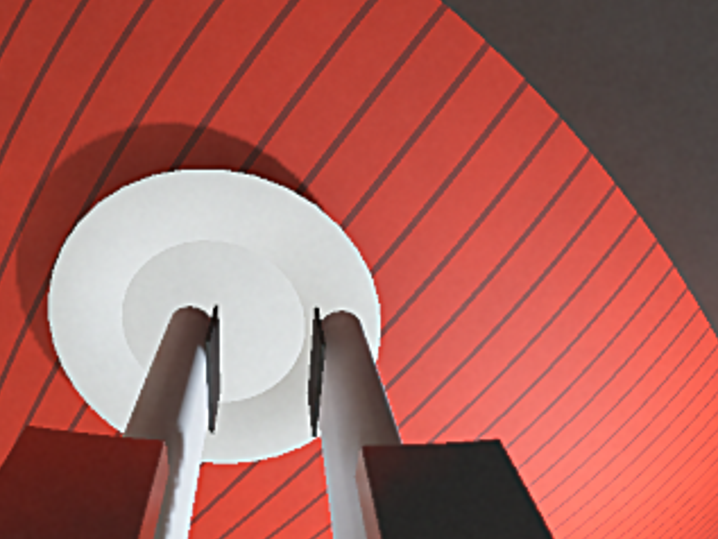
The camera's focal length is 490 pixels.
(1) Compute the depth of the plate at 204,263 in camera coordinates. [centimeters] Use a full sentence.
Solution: The plate at 204,263 appears at a camera distance of 23.5 centimeters.
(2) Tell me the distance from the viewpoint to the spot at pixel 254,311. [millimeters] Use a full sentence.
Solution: The distance between the lens and the spot at pixel 254,311 is 249 millimeters.
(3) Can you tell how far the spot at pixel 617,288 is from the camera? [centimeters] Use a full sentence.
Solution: In camera coordinates, the spot at pixel 617,288 has a depth of 28.6 centimeters.
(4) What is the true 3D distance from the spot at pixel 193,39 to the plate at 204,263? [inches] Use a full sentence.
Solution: The vector from the spot at pixel 193,39 to the plate at 204,263 has a length of 4.3 inches.
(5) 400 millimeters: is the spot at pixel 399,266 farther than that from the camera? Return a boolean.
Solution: False
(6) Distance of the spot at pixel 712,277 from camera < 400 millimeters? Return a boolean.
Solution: True
